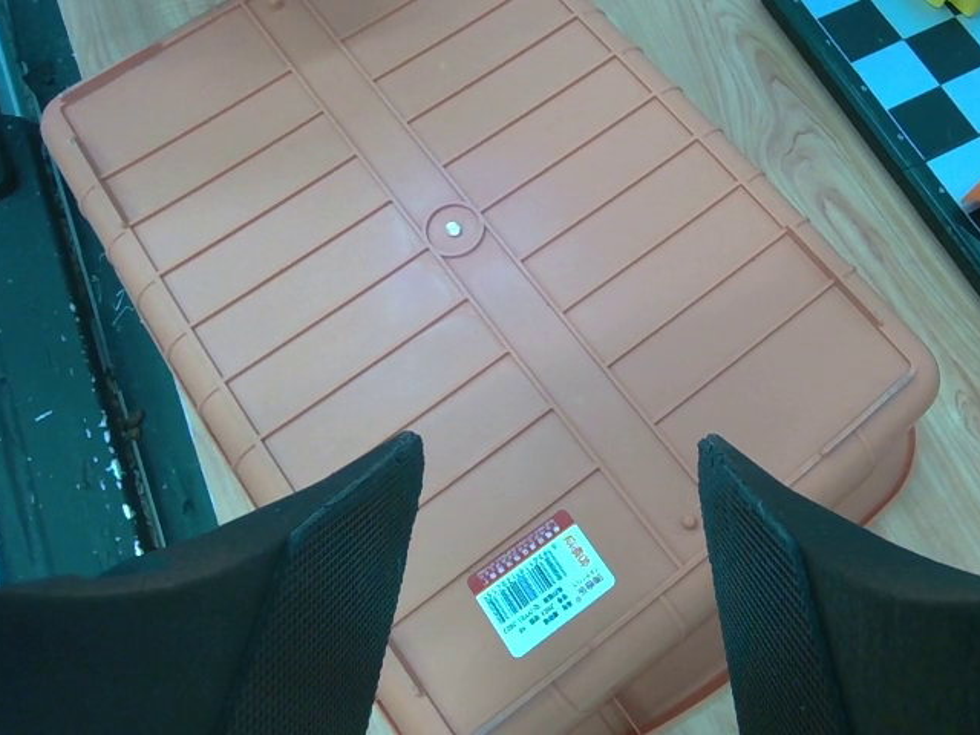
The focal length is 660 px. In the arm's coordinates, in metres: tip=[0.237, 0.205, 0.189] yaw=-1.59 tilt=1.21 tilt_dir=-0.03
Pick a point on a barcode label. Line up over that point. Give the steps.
Barcode label: at (552, 578)
Where the gripper would land: (564, 496)
Offset right in the image ≈ -0.003 m
Offset up in the image ≈ -0.026 m
Image right, in the arm's axes = (cos(yaw), sin(yaw)) = (cos(-1.59), sin(-1.59)) = (-0.019, -1.000)
Image up, in the arm's axes = (-sin(yaw), cos(yaw)) = (1.000, -0.019)
Move = offset right × image right + offset up × image up = -0.003 × (-0.019, -1.000) + (-0.026) × (1.000, -0.019) = (-0.026, 0.003) m
New position = tip + move = (0.237, 0.205) + (-0.026, 0.003) = (0.211, 0.208) m
Length of the move = √((-0.026)² + 0.003²) = 0.026 m
Lined up before moving (within 0.02 m)? 0.026 ≥ 0.02, so no
